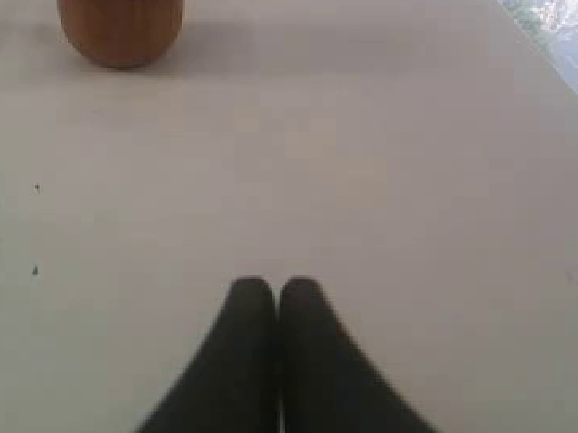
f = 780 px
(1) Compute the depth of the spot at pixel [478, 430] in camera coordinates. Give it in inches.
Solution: 12.3
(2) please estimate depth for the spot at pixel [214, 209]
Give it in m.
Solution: 0.392
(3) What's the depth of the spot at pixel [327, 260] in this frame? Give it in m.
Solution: 0.374
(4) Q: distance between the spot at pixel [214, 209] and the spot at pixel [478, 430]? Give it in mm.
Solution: 160
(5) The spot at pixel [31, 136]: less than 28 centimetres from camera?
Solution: no
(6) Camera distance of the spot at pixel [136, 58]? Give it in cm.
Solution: 47.4
